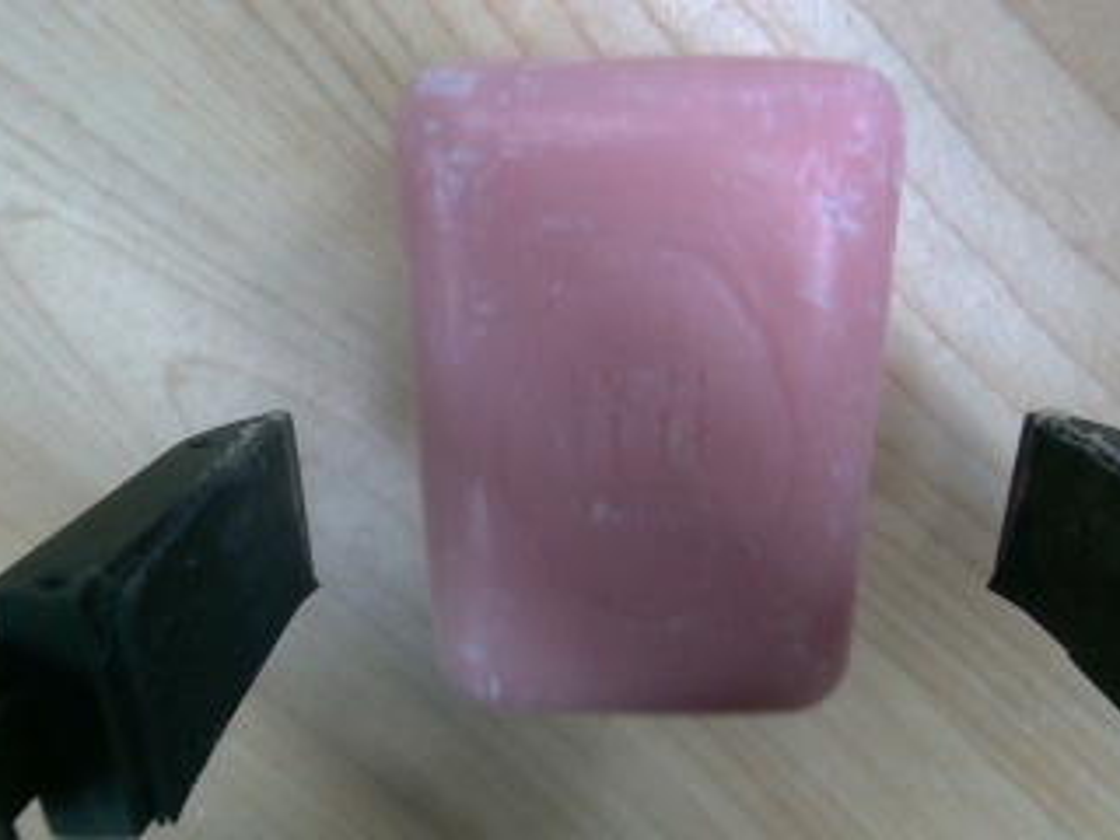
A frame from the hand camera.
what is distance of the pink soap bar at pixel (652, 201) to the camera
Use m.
0.071 m

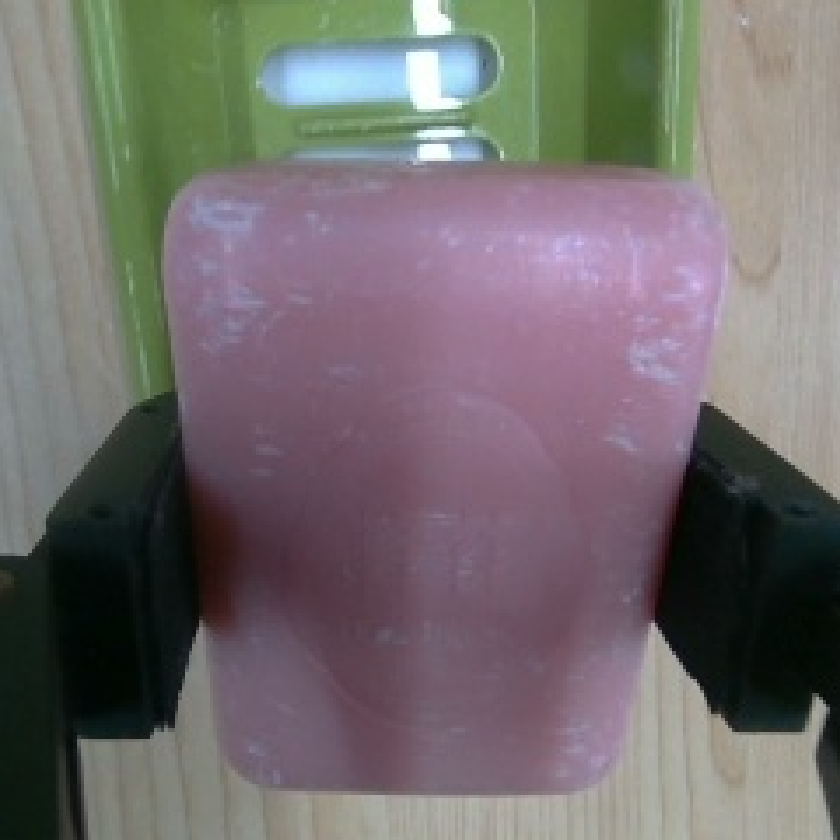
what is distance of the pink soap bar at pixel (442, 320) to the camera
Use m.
0.060 m

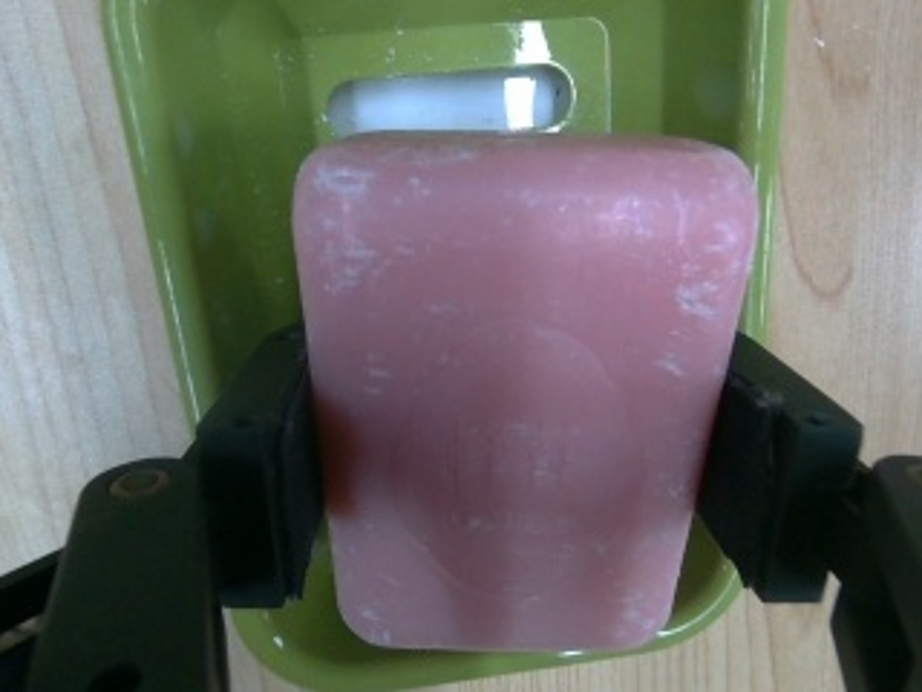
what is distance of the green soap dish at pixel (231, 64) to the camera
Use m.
0.095 m

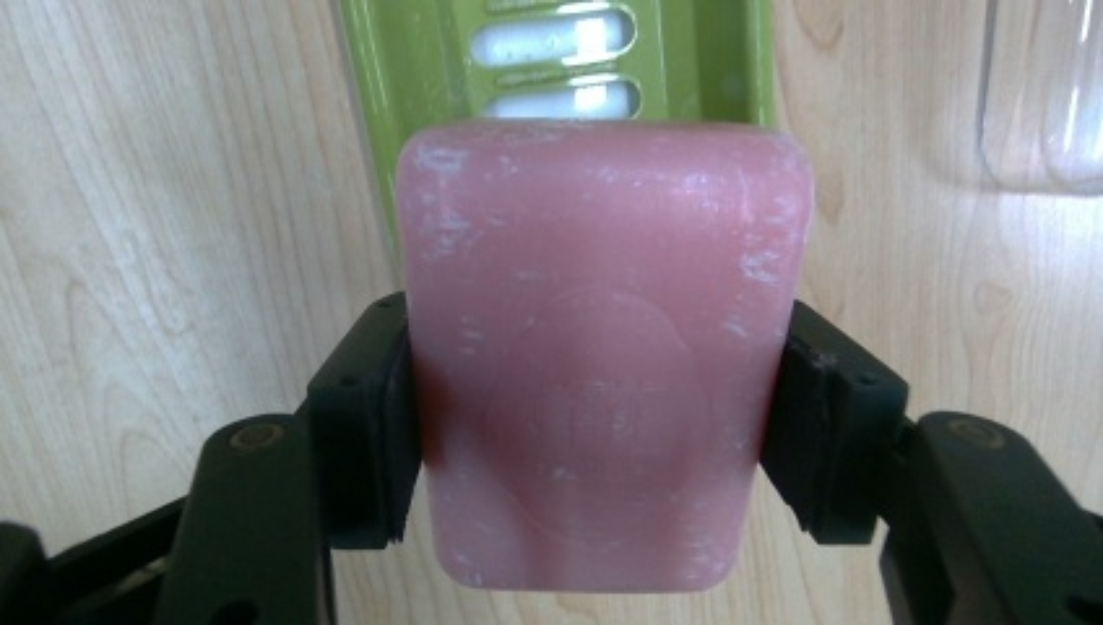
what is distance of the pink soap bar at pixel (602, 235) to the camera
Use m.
0.059 m

